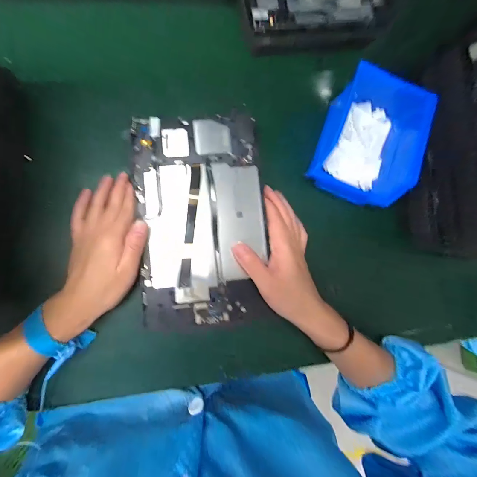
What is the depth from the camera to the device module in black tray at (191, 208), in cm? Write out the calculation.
Edge pixels: (192, 120), (210, 325)
Real size across the view ~ 23.6 cm
Size in the image = sqrt((210 - 192)**2 + (325 - 120)**2) = 206 px
Focal length ~ 260 px
Depth = focal length * real size / size in the image = 260 * 23.6 / 206 = 29.8 cm
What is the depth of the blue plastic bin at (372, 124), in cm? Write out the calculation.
Edge pixels: (394, 75), (350, 202)
Real size across the view ~ 17.2 cm
Size in the image = sqrt((394 - 350)**2 + (202 - 75)**2) = 134 px
Depth = focal length * real size / size in the image = 260 * 17.2 / 134 = 33.4 cm
